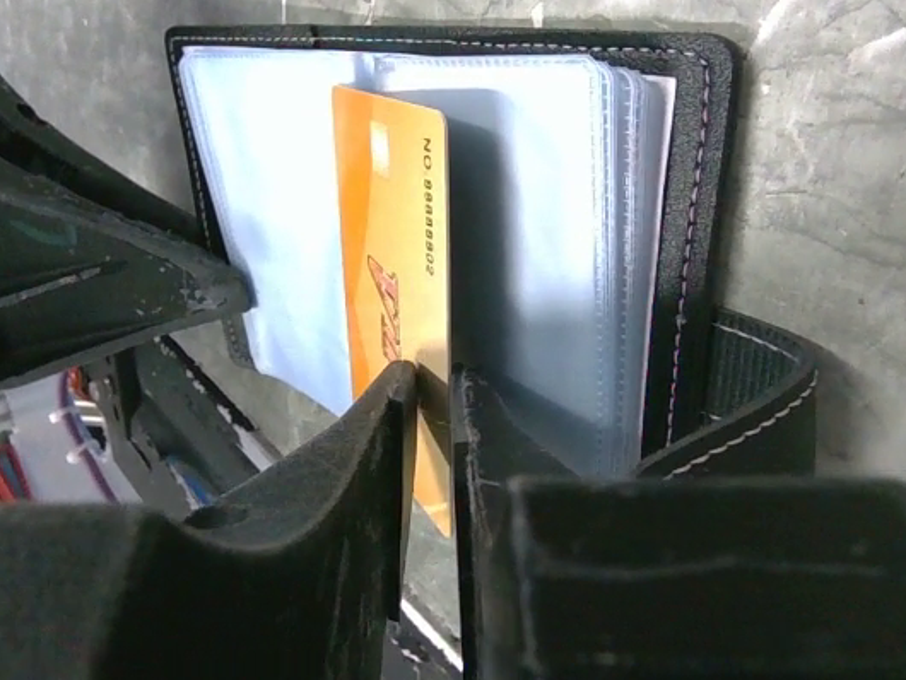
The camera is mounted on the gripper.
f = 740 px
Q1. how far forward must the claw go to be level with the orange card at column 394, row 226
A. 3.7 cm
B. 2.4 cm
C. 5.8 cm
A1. B

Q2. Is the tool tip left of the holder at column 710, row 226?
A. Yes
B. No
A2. A

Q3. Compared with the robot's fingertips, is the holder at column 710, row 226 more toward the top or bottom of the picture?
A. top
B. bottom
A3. A

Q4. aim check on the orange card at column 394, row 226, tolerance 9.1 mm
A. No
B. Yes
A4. A

